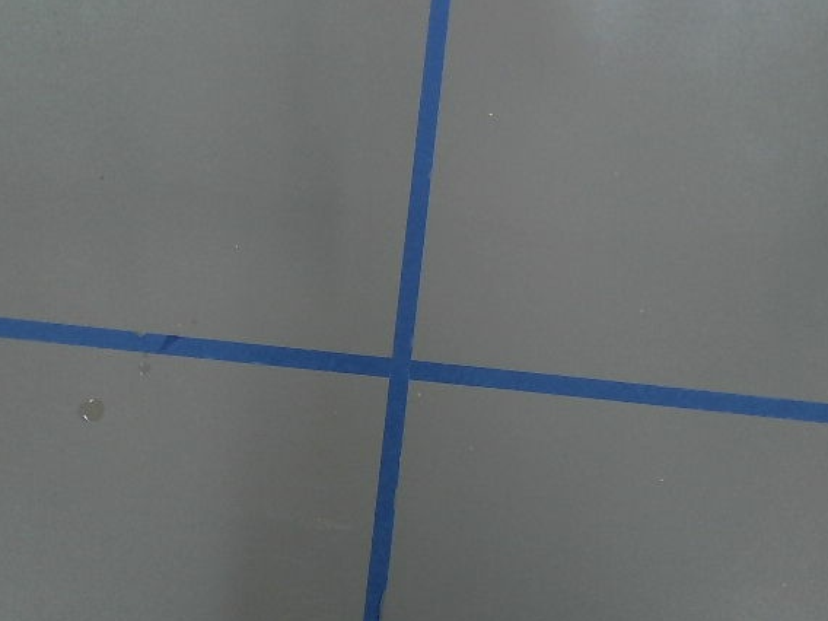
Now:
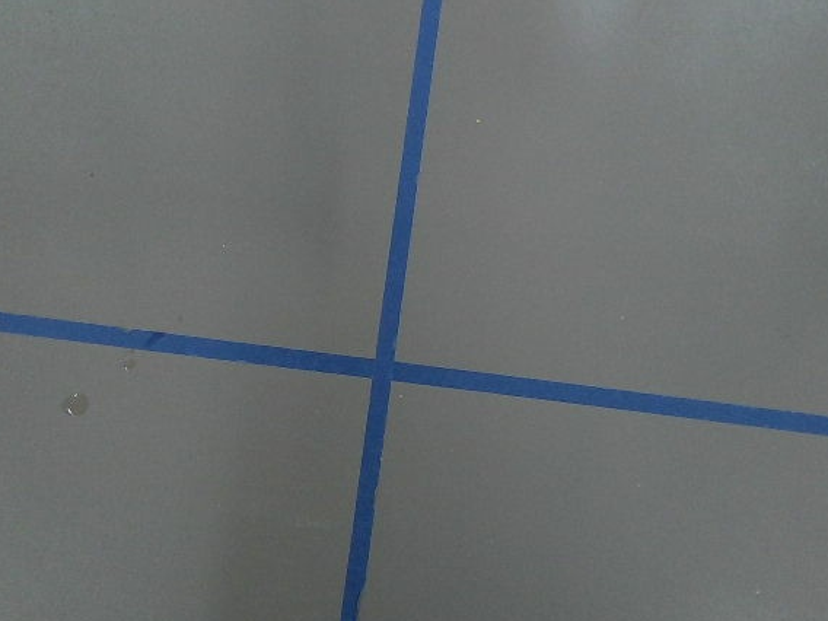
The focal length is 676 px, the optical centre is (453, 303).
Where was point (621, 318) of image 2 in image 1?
[641, 311]
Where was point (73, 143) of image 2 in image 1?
[82, 146]
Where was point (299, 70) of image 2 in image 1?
[308, 67]
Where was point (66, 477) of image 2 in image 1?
[84, 484]
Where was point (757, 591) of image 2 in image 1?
[783, 584]
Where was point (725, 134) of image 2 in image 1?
[742, 122]
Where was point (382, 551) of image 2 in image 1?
[404, 552]
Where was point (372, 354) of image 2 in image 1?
[389, 354]
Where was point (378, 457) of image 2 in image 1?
[397, 456]
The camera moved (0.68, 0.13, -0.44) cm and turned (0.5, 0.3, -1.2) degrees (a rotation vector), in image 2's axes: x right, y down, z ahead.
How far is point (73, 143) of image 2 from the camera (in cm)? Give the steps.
In image 1: (82, 146)
Lens distortion: small
Corrected for the turn = (82, 146) rotated by (-0.5, -0.3, 1.2) degrees = (81, 144)
Disparity in x = 81 - 73 = 8 px, too small to triangulate
Depth ≈ 35.3 cm
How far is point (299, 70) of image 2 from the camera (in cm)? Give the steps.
In image 1: (308, 67)
Lens distortion: small
Corrected for the turn = (308, 67) rotated by (-0.5, -0.3, 1.2) degrees = (310, 70)
Disparity in x = 310 - 299 = 11 px
Pixels from centre = 310 - 453 = -143 px
Depth = (focal length · move right - pixels from centre · move ahead) / disparity = (676 · 0.68 - (-143) · (-0.44)) / 11 = (459.68 - 62.92) / 11 = 396.76 / 11 = 36.1 cm
